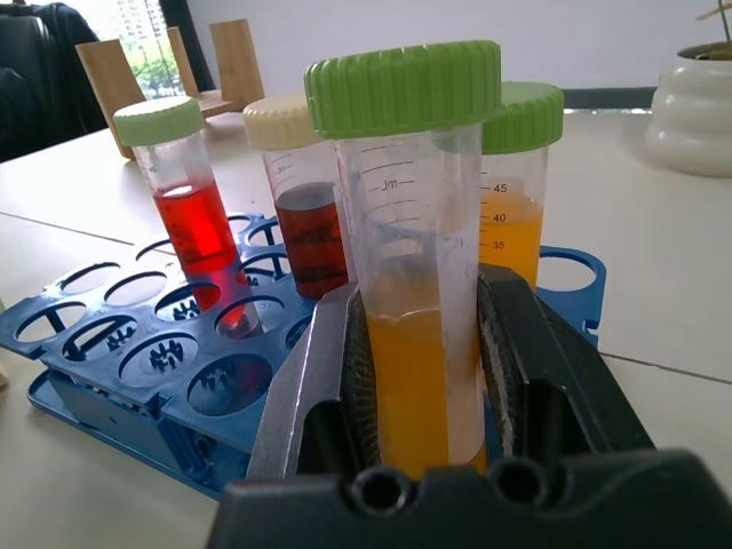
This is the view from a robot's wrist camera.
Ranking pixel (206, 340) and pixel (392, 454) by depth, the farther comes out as pixel (206, 340).
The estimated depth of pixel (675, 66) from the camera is thirty-three centimetres.
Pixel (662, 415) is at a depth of seventeen centimetres.
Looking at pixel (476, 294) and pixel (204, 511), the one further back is pixel (204, 511).
